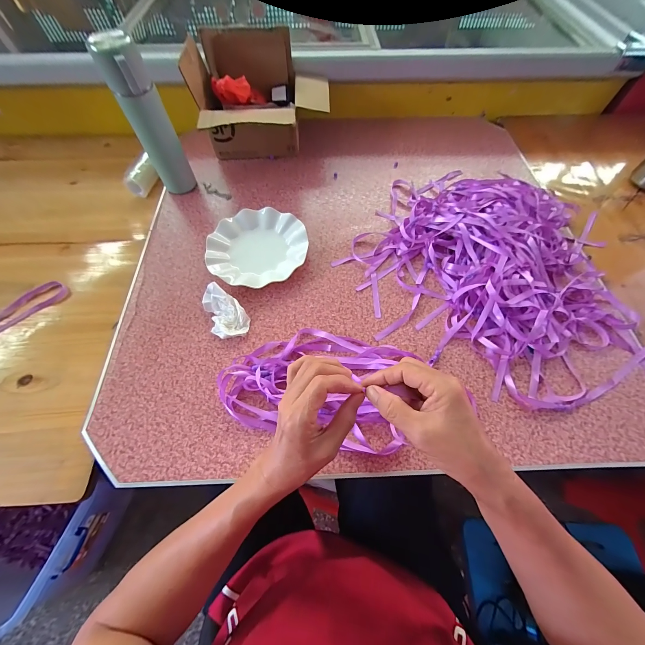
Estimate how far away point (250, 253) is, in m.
0.508
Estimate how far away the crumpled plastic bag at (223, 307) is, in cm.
45.9
